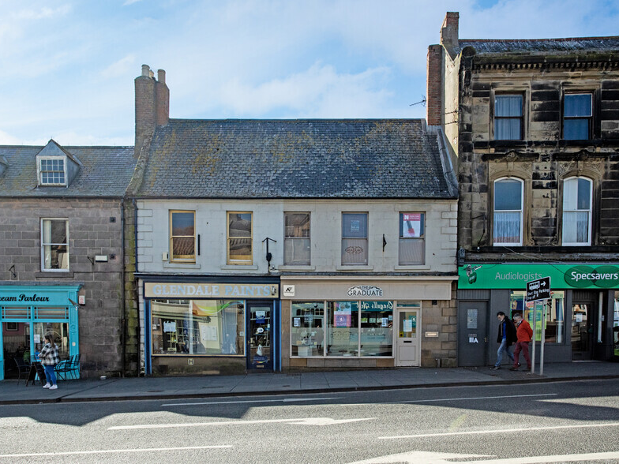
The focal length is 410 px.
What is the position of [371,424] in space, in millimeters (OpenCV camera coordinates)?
(1286, 4002, 8639)

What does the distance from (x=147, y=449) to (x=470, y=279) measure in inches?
459

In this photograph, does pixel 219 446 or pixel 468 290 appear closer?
pixel 219 446

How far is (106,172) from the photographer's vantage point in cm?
1633

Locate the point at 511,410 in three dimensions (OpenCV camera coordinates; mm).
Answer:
(4483, 3979, 9301)

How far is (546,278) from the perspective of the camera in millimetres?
12522

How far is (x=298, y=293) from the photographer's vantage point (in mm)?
15018

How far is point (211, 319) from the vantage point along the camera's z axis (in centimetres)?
1518

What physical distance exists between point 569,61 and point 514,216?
18.8ft

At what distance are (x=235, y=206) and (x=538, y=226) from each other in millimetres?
10967

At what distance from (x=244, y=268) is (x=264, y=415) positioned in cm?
643

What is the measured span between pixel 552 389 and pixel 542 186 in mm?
7217

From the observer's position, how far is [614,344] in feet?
49.1

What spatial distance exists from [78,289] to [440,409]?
1275 cm

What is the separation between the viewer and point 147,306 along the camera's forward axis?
592 inches

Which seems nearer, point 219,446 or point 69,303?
point 219,446

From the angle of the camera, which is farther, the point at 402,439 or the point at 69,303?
the point at 69,303

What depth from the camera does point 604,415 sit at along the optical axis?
8.69 m

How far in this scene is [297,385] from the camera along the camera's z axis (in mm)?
12635

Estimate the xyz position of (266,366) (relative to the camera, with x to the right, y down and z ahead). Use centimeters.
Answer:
(-158, 493, 1510)

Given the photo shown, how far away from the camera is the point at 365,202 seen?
1507 centimetres
